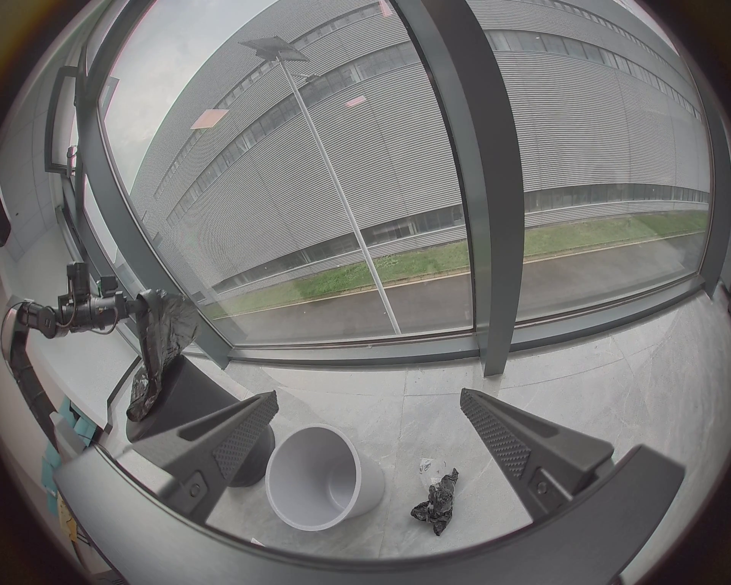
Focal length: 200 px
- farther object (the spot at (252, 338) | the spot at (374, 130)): the spot at (252, 338)
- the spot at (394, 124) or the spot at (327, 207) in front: the spot at (394, 124)
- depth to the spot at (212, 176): 49cm
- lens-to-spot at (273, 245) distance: 62cm
